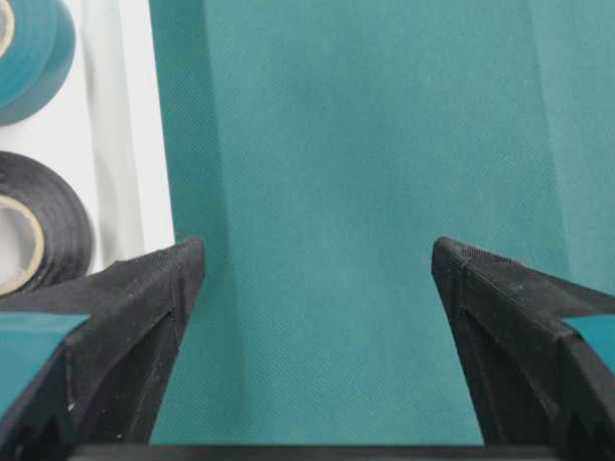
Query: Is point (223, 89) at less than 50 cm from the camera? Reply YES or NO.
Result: YES
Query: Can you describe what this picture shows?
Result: A gripper with two dark fingers is held over a teal, cloth-like surface, with a white object and a couple of rolls that look like tape at the left edge.
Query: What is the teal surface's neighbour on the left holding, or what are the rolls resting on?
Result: A white tray or box
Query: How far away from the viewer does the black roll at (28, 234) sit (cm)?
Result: 26.0
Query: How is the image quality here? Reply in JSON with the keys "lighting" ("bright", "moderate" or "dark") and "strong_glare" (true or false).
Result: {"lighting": "moderate", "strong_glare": false}
